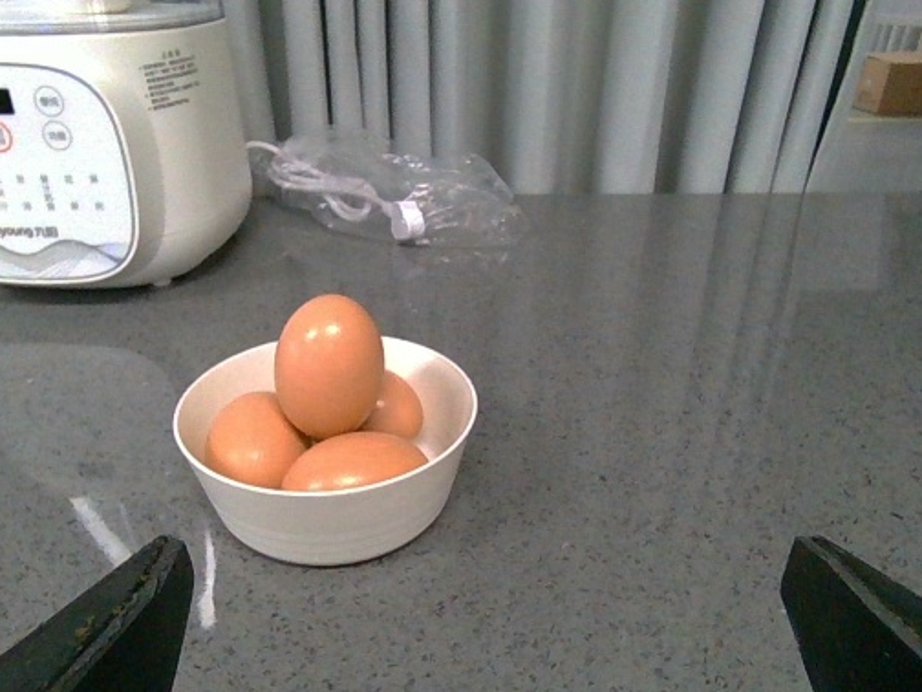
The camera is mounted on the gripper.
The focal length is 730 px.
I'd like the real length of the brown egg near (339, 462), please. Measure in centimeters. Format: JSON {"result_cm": 4.9}
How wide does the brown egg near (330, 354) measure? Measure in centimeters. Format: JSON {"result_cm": 4.0}
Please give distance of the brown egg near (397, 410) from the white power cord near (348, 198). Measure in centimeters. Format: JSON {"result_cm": 36.2}
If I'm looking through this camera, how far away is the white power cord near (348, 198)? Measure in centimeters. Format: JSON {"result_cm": 62.1}
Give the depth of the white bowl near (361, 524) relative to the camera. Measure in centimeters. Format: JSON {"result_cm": 25.3}
